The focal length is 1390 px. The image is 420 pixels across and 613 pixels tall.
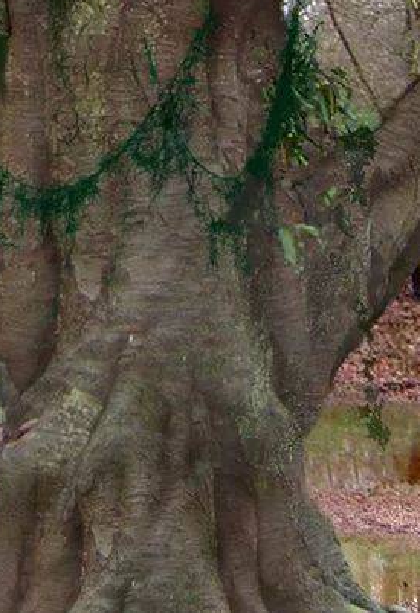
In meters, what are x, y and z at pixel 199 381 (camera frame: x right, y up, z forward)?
(-0.04, -0.25, 4.64)

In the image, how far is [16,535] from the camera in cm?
473

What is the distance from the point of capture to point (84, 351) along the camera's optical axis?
4704 mm

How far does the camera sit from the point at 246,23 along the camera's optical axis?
4.81 metres

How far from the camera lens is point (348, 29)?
1565 cm

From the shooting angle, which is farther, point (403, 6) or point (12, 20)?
point (403, 6)

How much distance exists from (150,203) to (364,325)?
1046mm

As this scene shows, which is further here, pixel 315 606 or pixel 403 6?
pixel 403 6

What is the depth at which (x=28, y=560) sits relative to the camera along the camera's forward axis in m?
4.76

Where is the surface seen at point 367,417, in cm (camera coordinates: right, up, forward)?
(67, -47, 595)

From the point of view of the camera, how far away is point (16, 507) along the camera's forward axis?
471cm

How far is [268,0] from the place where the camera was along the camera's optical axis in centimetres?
475

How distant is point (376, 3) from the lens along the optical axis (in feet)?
51.9

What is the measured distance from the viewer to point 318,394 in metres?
5.15

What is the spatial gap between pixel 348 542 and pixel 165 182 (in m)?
5.79

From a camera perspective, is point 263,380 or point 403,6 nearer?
point 263,380

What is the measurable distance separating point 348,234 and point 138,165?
89 centimetres

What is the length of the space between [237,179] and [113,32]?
0.67m

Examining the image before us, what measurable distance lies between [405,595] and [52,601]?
13.9ft

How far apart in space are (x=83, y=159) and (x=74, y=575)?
1421mm

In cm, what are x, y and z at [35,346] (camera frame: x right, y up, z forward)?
(-62, -14, 498)
